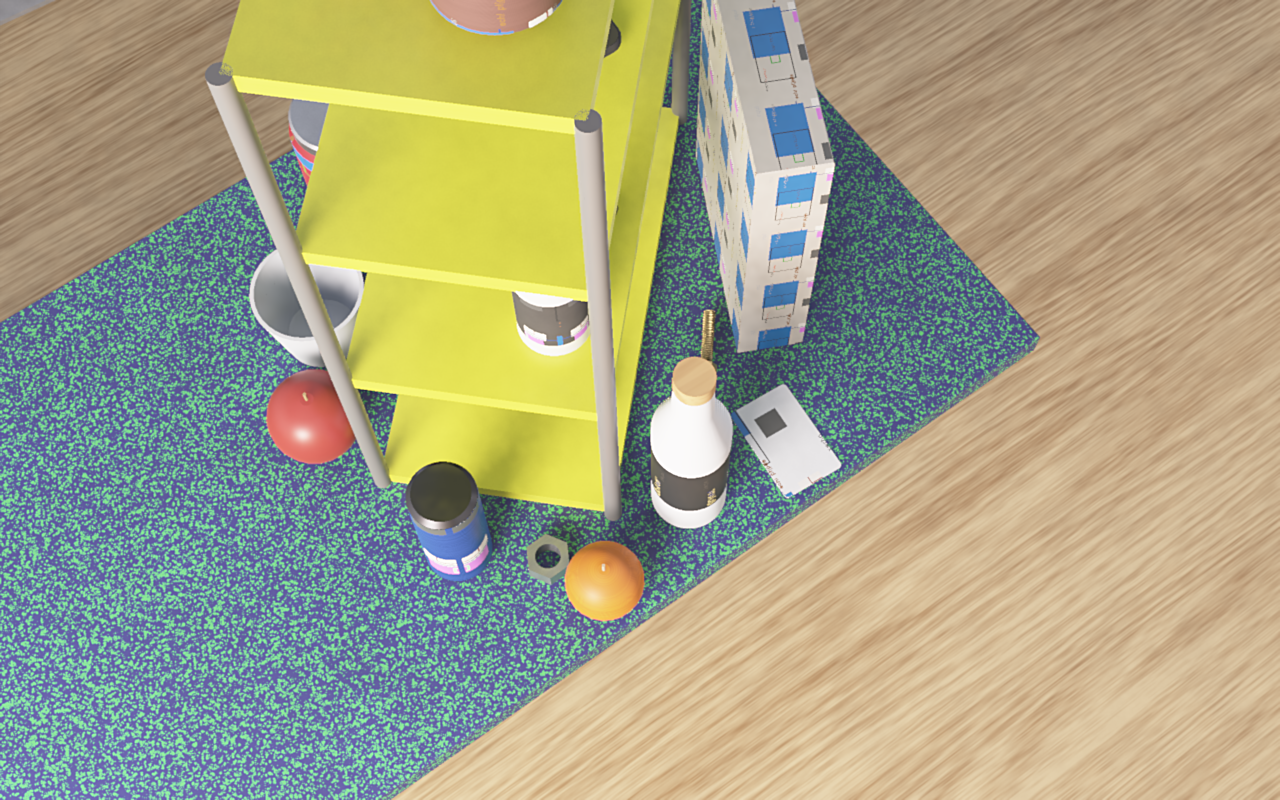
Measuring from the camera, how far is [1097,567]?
2121 mm

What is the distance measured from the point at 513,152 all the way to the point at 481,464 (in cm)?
38.7

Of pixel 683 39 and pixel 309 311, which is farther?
pixel 683 39

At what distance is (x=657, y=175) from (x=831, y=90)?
941 mm

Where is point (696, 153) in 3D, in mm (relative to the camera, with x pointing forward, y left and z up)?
(1529, -49, 215)

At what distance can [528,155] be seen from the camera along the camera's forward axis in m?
1.083

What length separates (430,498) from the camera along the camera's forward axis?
4.166 ft

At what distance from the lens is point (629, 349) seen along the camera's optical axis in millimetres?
1448

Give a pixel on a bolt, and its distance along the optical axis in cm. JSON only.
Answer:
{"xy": [708, 337], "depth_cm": 145.4}

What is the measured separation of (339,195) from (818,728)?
116.7cm

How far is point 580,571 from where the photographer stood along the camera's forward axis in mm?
1333

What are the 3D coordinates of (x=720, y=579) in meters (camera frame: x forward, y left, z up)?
(2.119, -0.097, -0.217)

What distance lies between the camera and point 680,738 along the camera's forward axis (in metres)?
2.043

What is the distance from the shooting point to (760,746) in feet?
6.688

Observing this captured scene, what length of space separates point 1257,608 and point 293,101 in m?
1.332

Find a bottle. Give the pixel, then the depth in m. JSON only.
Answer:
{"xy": [690, 448], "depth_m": 1.260}

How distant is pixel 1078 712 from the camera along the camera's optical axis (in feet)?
6.730

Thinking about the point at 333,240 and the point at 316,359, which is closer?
the point at 333,240

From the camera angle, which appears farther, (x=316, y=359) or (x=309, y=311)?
(x=316, y=359)
